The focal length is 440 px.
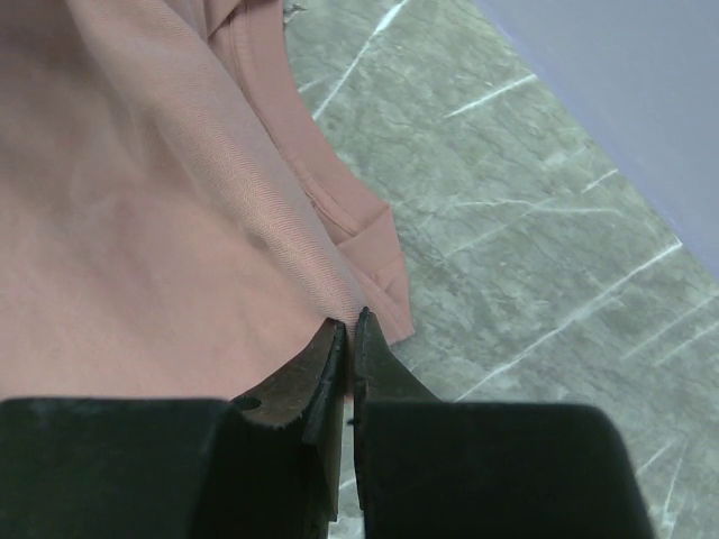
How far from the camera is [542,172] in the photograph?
27.4 centimetres

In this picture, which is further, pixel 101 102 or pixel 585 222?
pixel 585 222

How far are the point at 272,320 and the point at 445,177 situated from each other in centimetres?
13.1

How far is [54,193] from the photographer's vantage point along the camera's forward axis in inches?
8.21

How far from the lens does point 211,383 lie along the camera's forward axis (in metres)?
0.218

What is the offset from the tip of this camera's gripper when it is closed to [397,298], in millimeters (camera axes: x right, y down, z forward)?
(22, -1, 102)

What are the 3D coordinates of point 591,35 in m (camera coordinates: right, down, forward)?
(0.137, -0.142, 0.268)

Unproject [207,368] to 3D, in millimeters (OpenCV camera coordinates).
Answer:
(-79, 50, 217)

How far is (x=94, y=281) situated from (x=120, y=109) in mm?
82

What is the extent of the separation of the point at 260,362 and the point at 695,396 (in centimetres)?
28.9

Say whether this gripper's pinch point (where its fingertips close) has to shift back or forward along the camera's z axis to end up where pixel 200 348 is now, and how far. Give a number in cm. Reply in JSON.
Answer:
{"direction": "forward", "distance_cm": 6.6}

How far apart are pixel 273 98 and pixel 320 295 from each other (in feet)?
0.472

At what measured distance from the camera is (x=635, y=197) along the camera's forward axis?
28.7cm

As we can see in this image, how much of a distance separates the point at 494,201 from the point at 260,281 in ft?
0.487

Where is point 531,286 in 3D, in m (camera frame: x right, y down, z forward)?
(0.101, 0.012, 0.273)

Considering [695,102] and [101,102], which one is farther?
[695,102]

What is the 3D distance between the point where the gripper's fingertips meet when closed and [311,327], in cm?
5.9

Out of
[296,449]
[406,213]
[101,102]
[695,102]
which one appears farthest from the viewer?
[695,102]

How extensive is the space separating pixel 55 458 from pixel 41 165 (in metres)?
0.229

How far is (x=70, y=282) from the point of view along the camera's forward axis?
20.9cm

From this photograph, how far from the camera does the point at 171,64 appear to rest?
14.8 cm

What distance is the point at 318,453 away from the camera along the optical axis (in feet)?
0.205

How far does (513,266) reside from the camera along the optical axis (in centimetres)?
27.0

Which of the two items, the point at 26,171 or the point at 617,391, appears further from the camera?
the point at 617,391

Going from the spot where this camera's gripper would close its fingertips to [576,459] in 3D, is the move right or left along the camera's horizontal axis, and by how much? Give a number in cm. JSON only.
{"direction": "right", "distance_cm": 2.0}

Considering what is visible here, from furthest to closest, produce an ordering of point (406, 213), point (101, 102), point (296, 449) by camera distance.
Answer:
point (406, 213), point (101, 102), point (296, 449)

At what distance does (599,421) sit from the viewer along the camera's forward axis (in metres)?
0.034
